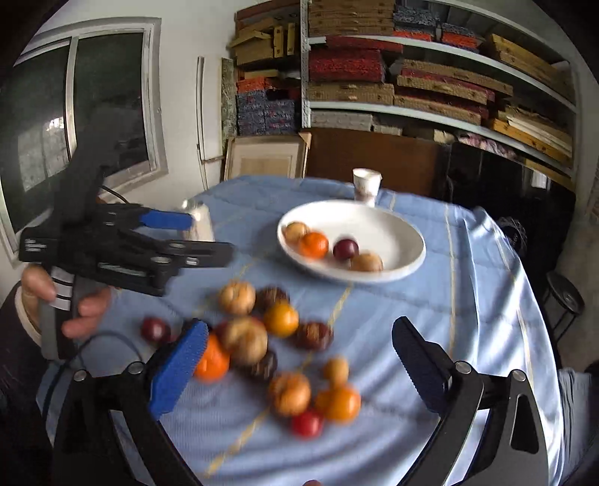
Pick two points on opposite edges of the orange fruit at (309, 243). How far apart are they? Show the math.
Physical size ≈ 4.5 cm
Opposite edges: (298, 242), (328, 247)
Apparent size = sqrt((328 - 298)^2 + (247 - 242)^2) = 30 px
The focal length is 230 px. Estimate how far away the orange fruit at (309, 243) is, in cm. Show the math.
Distance from the camera = focal length * physical size / apparent size = 230 * 4.5 / 30 = 34.5 cm
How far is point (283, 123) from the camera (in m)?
1.45
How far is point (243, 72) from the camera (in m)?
1.36
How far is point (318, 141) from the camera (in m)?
1.34
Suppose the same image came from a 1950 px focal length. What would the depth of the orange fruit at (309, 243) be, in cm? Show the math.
Distance from the camera = focal length * physical size / apparent size = 1950 * 4.5 / 30 = 292.5 cm
